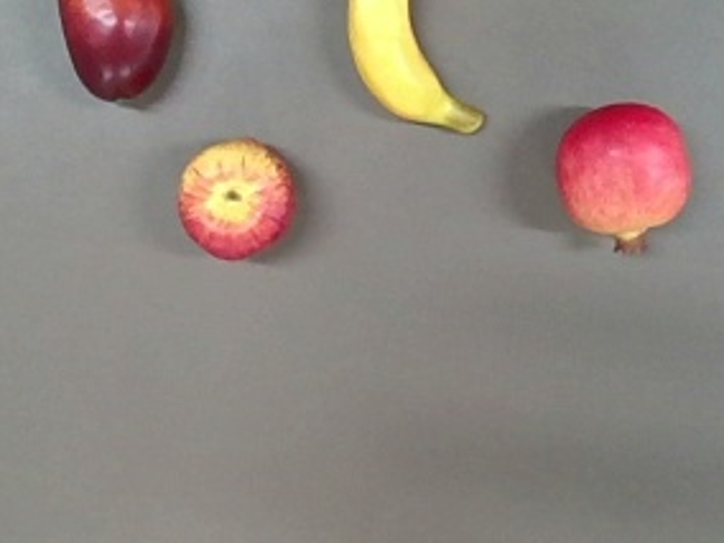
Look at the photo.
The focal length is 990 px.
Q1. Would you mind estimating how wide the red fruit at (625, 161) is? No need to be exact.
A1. ~75 mm.

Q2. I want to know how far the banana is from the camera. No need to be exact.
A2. ~586 mm.

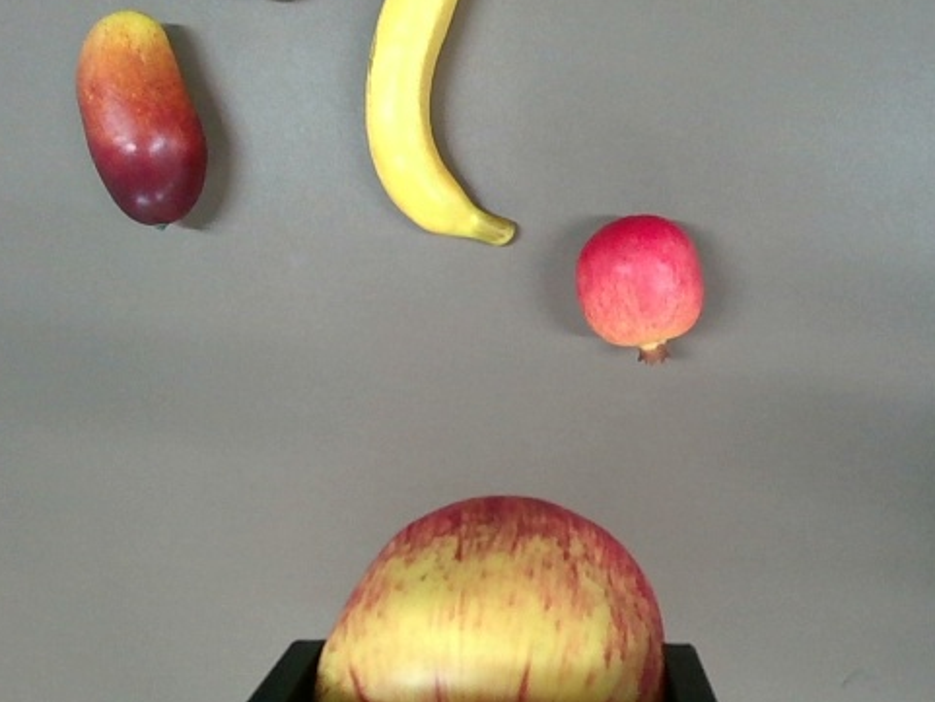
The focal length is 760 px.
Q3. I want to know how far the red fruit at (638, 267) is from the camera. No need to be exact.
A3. ~416 mm.

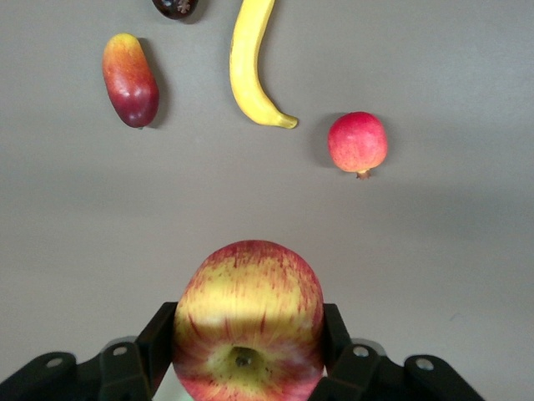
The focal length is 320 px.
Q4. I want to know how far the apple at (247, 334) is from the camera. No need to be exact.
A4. ~122 mm.

